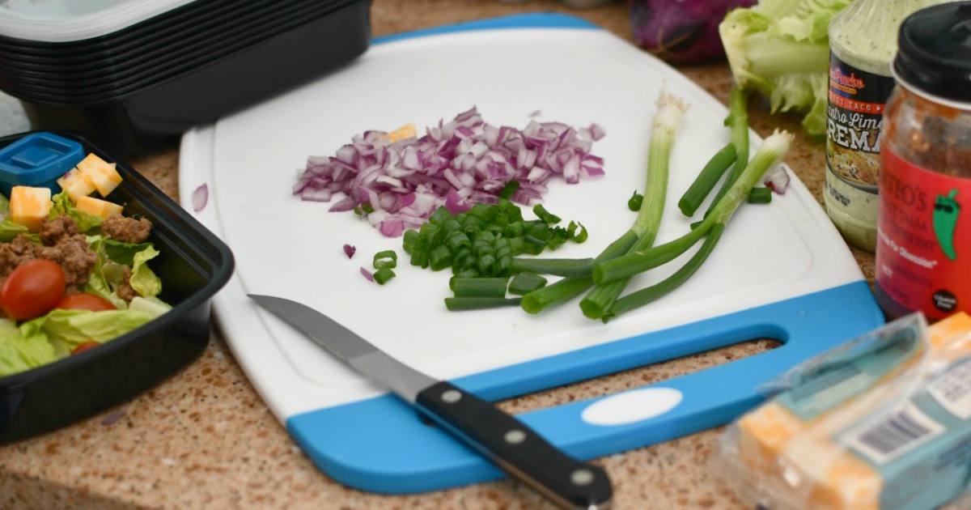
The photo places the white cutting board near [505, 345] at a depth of 708 mm.
